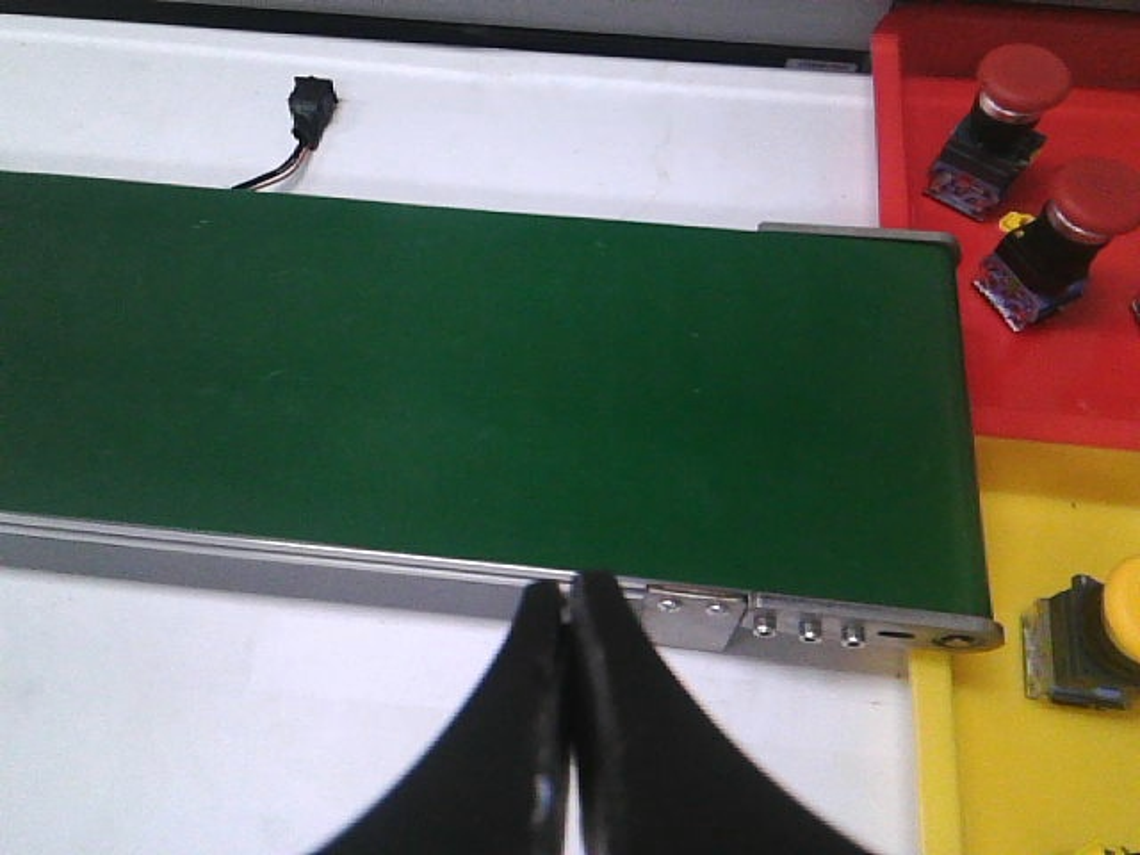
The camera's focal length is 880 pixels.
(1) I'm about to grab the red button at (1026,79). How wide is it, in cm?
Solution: 3.6 cm
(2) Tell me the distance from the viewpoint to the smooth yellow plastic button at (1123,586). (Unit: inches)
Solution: 10.8 in
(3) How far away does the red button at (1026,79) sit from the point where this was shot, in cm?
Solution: 37.8 cm
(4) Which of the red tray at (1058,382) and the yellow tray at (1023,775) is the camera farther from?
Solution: The red tray
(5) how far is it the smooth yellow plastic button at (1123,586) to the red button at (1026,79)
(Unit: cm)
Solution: 22.2 cm
